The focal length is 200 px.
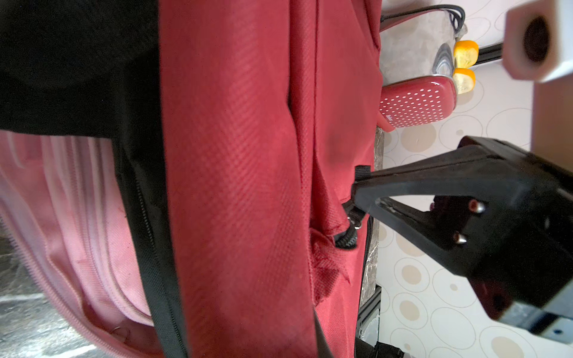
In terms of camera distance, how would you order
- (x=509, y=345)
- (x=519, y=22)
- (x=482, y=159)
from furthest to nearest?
(x=509, y=345) → (x=482, y=159) → (x=519, y=22)

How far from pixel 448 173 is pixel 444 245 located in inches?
1.73

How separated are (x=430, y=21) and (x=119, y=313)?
65.4 centimetres

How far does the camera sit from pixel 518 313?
0.095 metres

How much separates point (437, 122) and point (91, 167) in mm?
867

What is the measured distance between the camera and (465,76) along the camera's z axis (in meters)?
0.434

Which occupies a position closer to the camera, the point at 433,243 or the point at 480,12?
the point at 433,243

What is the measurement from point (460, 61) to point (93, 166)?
2.122ft

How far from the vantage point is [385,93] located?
0.470 metres

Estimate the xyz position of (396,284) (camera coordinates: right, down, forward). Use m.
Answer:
(0.399, 0.353, 0.714)

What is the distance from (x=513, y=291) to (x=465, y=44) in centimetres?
54.4

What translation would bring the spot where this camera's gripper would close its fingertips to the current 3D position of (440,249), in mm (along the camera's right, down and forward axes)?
(97, -9, 28)

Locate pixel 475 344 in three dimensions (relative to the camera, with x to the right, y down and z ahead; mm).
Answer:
(551, 446, 574)

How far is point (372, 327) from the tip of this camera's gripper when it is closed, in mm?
771

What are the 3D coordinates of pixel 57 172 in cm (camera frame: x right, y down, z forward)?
(-12.7, -0.3, 11.2)

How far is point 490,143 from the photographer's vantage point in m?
0.135

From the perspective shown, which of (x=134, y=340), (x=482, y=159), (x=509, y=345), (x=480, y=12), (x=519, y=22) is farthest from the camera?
(x=509, y=345)

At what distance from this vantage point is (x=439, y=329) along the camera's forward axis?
24.70 inches

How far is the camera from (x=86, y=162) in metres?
0.118

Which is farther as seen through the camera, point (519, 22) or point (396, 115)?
point (396, 115)

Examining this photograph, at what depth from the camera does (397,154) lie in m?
0.749

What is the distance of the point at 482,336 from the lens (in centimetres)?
56.7

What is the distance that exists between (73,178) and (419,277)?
859mm

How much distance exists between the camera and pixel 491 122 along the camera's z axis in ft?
1.963

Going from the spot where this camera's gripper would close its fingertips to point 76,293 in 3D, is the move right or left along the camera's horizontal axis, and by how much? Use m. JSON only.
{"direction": "left", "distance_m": 0.126}

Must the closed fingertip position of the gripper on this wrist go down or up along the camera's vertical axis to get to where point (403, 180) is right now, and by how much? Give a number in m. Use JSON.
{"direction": "up", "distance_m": 0.049}

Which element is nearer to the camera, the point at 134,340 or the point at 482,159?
the point at 482,159
